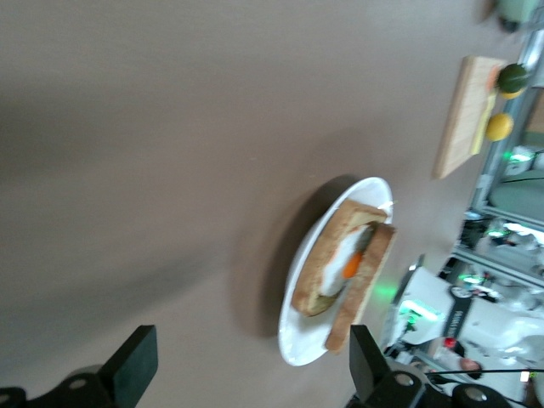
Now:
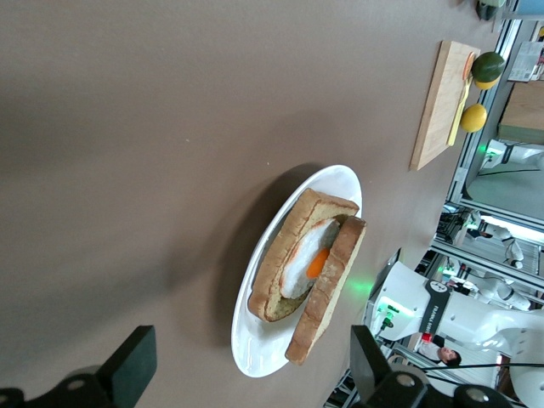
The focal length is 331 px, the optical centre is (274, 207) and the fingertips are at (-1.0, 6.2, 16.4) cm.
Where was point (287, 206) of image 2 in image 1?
[329, 214]
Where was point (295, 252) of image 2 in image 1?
[333, 254]
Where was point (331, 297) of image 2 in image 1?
[365, 295]
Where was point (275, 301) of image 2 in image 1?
[314, 298]
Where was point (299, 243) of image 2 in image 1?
[337, 246]
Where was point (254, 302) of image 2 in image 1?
[296, 298]
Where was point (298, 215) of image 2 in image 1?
[337, 222]
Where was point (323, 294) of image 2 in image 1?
[358, 292]
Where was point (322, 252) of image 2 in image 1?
[357, 254]
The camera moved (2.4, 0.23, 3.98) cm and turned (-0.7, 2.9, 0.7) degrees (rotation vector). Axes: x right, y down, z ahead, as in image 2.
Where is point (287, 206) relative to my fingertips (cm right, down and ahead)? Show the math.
In image 1: (329, 214)
Lens distortion: small
Without the rotation = (329, 214) rotated by (0.7, -2.9, -0.7) degrees = (312, 209)
Shift in x = 312 − 287 = 25 px
Pixels from centre = 312 − 274 = 38 px
Depth = (focal length × move right − pixels from centre × move ahead) / shift = (331 × 2.4 − 38 × 3.98) / 25 = (794.4 − 151.24) / 25 = 643.16 / 25 = 25.7 cm
Right of the camera = (x − centre x) × depth / focal length = (287 − 274) × 25.7 / 331 = 1.0 cm
Down from the camera = (y − centre y) × depth / focal length = (206 − 207) × 25.7 / 331 = -0.1 cm
Offset = (right, down, depth) − fingertips = (1.0, -0.1, 25.7) − (-1.0, 6.2, 16.4) = (2.0, -6.3, 9.3) cm
Would the fingertips close on that exact spot? no
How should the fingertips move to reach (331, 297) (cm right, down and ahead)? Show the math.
In image 1: (365, 295)
Lens distortion: small
Without the rotation = (365, 295) rotated by (0.7, -2.9, -0.7) degrees = (348, 289)
Shift in x = 348 − 331 = 17 px
Pixels from centre = 348 − 274 = 74 px
Depth = (focal length × move right − pixels from centre × move ahead) / shift = (331 × 2.4 − 74 × 3.98) / 17 = (794.4 − 294.52) / 17 = 499.88 / 17 = 29.4 cm
Right of the camera = (x − centre x) × depth / focal length = (331 − 274) × 29.4 / 331 = 5.1 cm
Down from the camera = (y − centre y) × depth / focal length = (297 − 207) × 29.4 / 331 = 8.0 cm
Offset = (right, down, depth) − fingertips = (5.1, 8.0, 29.4) − (-1.0, 6.2, 16.4) = (6.1, 1.8, 13.0) cm
Would the fingertips close on that exact spot? no
